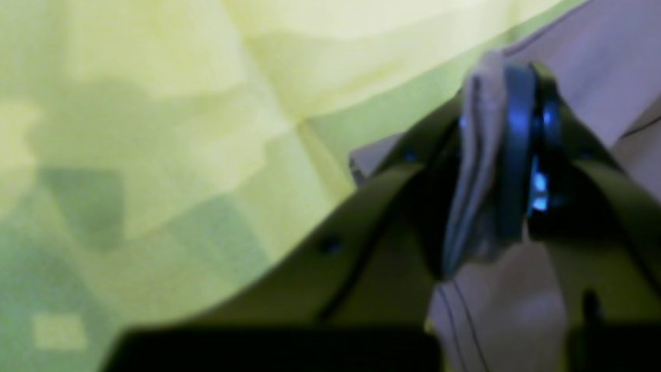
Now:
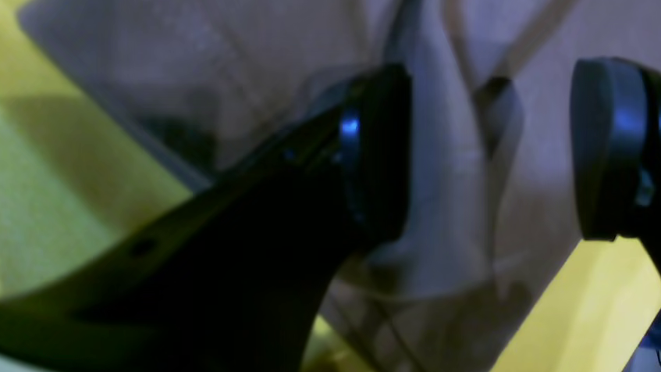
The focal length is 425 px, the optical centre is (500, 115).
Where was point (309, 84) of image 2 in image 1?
hidden
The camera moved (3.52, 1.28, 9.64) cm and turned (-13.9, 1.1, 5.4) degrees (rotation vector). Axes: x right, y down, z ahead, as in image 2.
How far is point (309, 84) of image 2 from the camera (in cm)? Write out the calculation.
Match in image 1: hidden, so can't triangulate
Estimated depth ≈ 11.9 cm
